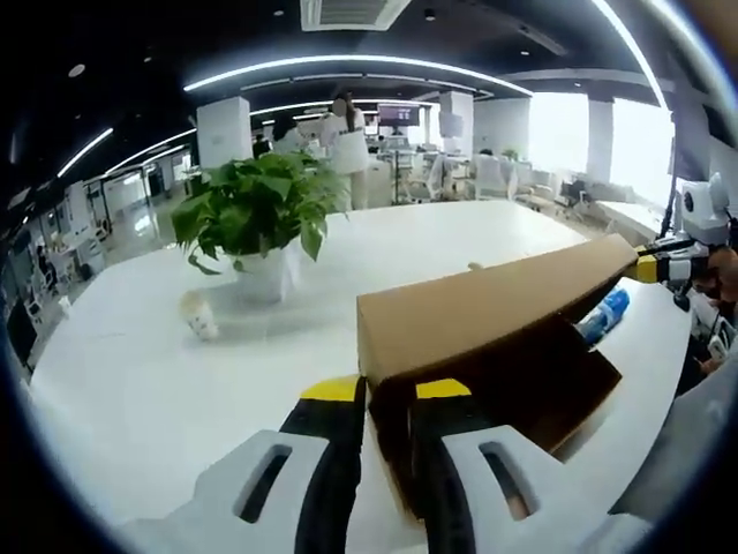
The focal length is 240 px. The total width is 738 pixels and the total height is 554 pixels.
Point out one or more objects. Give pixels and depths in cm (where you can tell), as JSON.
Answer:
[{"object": "white table", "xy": [138, 381]}, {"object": "cardboard shoe box", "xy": [542, 392]}, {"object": "potted plant", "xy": [260, 214], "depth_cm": 36.8}, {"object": "small cup", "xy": [200, 314], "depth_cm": 34.9}, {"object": "blue bottle", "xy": [605, 312]}]

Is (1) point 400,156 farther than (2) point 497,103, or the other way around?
(2) point 497,103

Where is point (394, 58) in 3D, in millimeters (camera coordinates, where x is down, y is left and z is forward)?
(-3708, -274, 3145)

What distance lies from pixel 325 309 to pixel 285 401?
0.209 metres

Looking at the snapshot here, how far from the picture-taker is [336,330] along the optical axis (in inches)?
16.30

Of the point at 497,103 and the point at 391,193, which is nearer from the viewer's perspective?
the point at 391,193

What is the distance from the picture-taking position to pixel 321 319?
1.444 ft

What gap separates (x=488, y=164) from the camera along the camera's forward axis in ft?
9.115

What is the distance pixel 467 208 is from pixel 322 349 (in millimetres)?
932

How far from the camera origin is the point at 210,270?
1.465ft

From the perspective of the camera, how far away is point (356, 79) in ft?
14.418

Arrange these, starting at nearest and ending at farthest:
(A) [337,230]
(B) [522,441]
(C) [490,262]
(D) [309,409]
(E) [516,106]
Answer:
1. (B) [522,441]
2. (D) [309,409]
3. (C) [490,262]
4. (A) [337,230]
5. (E) [516,106]

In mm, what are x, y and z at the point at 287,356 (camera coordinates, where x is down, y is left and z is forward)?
(144, 149, 359)

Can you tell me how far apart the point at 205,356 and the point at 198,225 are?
0.232m

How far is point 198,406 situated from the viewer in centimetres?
24.8

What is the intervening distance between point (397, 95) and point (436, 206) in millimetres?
6256

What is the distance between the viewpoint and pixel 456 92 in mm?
5024

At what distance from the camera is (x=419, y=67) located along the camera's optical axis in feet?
12.733
